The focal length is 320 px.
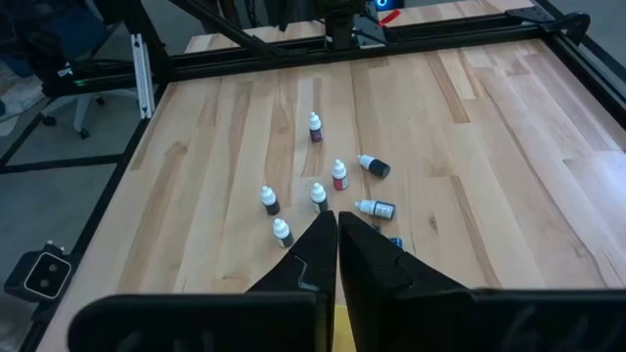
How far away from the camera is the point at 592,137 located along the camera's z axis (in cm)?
41.9

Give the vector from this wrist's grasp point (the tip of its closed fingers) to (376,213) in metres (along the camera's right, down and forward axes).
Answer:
(0.067, 0.030, 0.270)

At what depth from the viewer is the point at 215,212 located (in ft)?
1.406

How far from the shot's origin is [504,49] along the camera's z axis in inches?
22.46

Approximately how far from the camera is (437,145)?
17.65 inches

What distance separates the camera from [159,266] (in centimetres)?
38.8

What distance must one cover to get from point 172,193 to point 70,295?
0.554 feet

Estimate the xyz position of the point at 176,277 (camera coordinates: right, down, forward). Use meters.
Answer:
(-0.160, 0.123, 0.375)

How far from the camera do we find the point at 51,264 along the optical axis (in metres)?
0.366

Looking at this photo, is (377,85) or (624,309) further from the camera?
(377,85)

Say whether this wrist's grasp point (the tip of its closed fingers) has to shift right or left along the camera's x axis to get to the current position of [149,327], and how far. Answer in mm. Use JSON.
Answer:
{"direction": "left", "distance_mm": 29}

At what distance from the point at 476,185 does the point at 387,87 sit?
23.3 cm

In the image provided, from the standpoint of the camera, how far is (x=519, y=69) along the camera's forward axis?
528 millimetres

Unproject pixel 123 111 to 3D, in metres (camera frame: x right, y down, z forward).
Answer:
(-1.258, -0.411, 2.119)

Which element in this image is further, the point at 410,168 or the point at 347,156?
the point at 347,156

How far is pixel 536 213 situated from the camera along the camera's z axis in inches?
14.26

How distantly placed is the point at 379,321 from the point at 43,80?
2.822ft

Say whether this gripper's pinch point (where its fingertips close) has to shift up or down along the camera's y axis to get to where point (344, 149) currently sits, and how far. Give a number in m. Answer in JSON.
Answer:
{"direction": "up", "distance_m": 0.054}

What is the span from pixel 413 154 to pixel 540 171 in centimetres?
15.6

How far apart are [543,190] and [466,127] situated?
0.132 meters

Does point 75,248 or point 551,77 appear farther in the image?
point 551,77

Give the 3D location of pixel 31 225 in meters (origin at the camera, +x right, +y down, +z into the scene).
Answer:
(-1.412, 0.264, 1.589)

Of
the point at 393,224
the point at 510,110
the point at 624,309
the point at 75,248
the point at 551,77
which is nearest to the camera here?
the point at 624,309

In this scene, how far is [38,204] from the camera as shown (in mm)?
1674

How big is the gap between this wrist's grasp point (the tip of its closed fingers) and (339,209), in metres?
0.297

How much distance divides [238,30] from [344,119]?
0.264 metres

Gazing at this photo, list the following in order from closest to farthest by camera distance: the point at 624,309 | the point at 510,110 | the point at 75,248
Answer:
the point at 624,309 < the point at 75,248 < the point at 510,110
